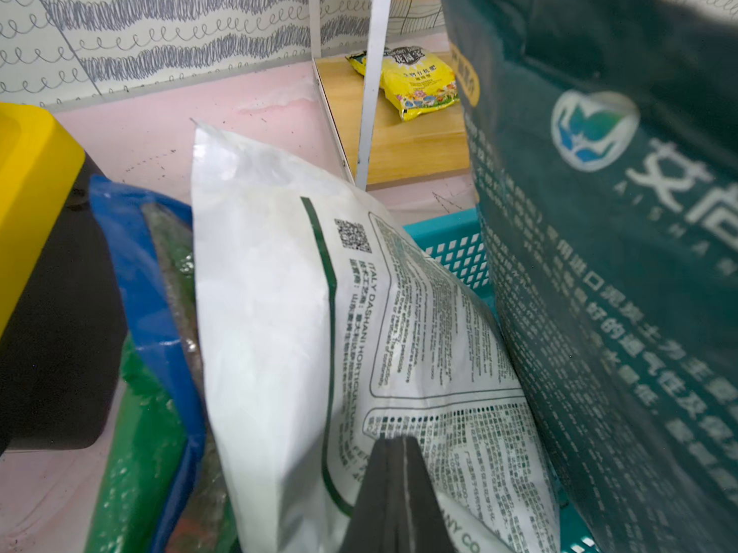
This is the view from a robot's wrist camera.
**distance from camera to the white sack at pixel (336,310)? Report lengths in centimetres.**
9.9 cm

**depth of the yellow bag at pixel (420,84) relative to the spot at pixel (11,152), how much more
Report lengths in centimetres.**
19.8 cm

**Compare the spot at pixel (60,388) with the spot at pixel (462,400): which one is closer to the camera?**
the spot at pixel (462,400)

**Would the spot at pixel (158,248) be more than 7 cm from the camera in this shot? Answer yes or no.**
yes

